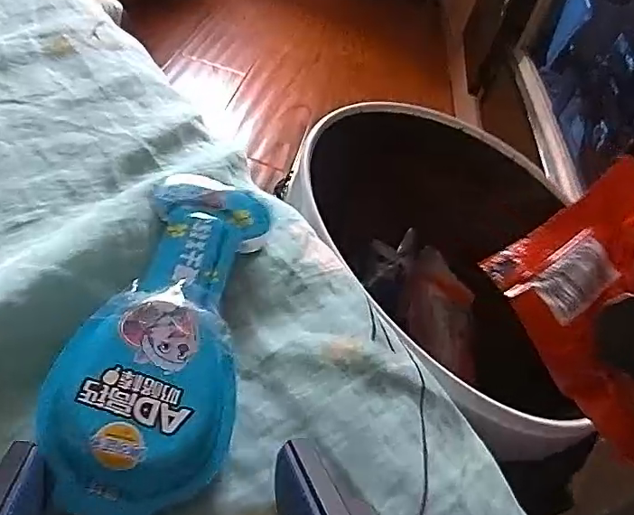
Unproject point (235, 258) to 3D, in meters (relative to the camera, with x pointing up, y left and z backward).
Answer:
(0.000, 0.024, -0.164)

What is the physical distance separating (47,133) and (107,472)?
0.13 m

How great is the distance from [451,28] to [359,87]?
2.037ft

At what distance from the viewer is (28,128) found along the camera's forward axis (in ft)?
0.58

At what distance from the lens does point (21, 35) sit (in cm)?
21.4

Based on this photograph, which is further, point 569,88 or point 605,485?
point 569,88

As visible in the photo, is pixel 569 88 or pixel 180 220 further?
pixel 569 88

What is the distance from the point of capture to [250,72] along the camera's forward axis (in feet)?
4.03

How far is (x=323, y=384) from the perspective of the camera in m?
0.14

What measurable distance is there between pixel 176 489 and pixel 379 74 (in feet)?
4.81

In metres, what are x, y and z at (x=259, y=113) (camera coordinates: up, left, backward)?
(0.294, 0.107, -1.117)

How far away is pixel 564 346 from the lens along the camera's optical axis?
0.445ft

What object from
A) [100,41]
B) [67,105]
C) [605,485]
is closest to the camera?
[67,105]

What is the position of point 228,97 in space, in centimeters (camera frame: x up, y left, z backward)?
(33.5, 17.2, -112.4)

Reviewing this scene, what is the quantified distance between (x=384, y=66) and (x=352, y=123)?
4.278 feet

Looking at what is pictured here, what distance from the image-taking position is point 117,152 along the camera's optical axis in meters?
0.18

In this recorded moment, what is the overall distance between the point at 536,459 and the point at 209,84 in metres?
1.07

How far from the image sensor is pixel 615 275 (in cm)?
13.7

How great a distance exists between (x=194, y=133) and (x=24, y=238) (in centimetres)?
7.8

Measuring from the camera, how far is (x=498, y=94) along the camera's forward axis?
1.07 m

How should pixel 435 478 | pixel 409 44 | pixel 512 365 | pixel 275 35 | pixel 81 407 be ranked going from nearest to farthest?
pixel 81 407 → pixel 435 478 → pixel 512 365 → pixel 275 35 → pixel 409 44

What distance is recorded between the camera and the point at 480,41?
1249 millimetres

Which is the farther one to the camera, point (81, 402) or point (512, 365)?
point (512, 365)
